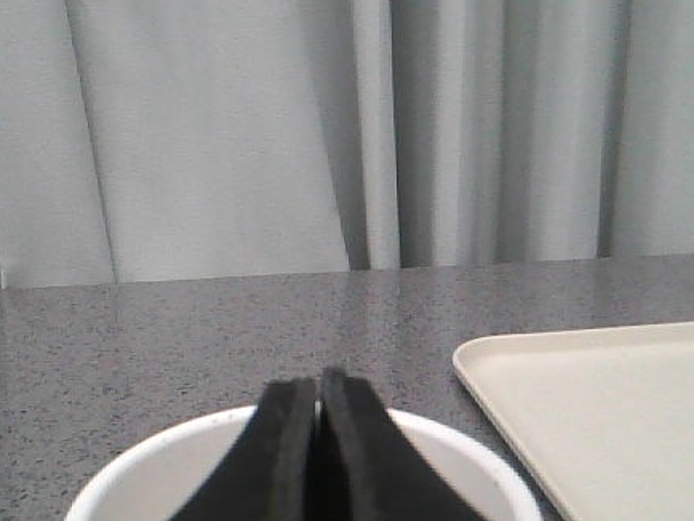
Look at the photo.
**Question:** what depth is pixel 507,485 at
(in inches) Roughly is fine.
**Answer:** 8 inches

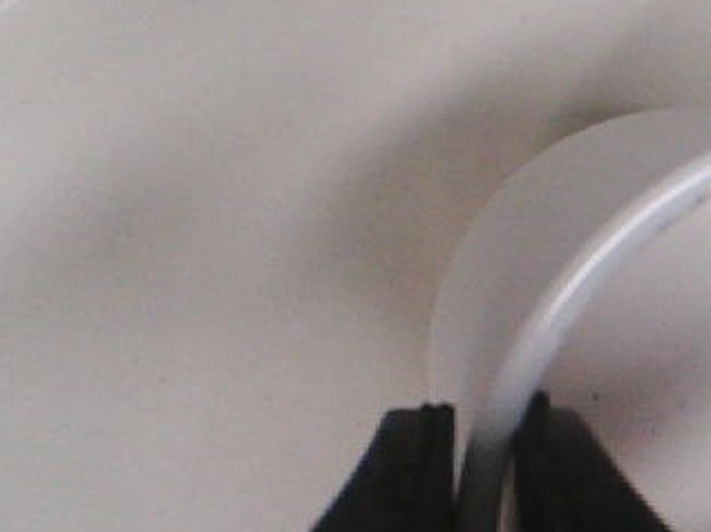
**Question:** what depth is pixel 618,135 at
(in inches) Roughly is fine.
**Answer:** 8 inches

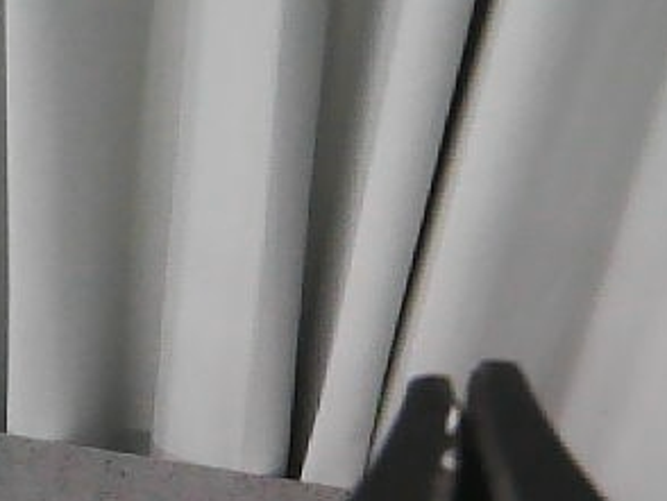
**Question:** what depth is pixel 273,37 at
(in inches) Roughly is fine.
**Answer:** 23 inches

